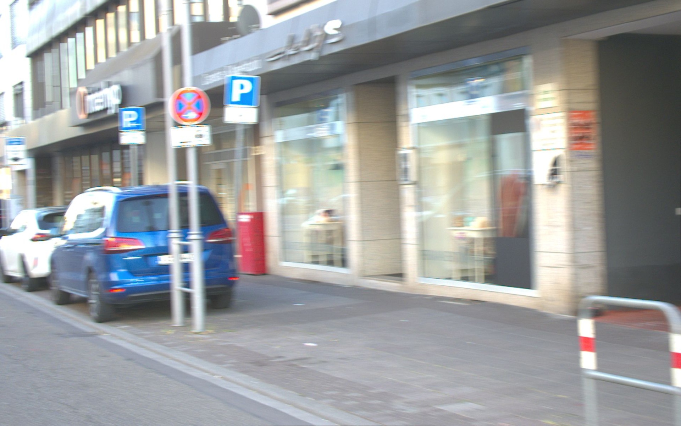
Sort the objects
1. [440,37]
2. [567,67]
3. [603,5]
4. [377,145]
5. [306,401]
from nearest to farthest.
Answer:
1. [306,401]
2. [603,5]
3. [567,67]
4. [440,37]
5. [377,145]

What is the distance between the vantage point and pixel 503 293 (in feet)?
47.2

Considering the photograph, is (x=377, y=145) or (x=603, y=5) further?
(x=377, y=145)

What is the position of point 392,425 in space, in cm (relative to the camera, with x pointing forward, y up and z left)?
(803, -142, -36)

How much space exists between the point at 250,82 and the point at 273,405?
332 inches

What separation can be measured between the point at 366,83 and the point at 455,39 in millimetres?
3130

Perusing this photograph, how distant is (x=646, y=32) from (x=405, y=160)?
5.54 meters

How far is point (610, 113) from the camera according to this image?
13.1 m

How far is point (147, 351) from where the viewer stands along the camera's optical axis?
12.6 meters

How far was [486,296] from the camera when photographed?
48.6 ft

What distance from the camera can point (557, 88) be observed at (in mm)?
13157

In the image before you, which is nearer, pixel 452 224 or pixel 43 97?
pixel 452 224

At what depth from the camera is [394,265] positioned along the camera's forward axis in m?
18.1

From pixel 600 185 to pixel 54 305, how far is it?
8.83 metres

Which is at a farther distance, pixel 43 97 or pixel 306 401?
pixel 43 97

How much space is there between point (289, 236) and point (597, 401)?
12.8 meters

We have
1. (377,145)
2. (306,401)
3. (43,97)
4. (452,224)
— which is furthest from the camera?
(43,97)

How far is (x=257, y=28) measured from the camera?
65.0 ft

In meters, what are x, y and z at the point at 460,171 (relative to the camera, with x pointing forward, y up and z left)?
(16.32, 0.49, -1.64)

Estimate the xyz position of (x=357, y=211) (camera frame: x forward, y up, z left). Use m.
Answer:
(18.22, -0.05, -0.29)

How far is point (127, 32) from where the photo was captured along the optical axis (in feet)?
104

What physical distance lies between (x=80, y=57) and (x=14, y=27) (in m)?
13.8

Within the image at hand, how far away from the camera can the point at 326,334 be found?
42.4 ft
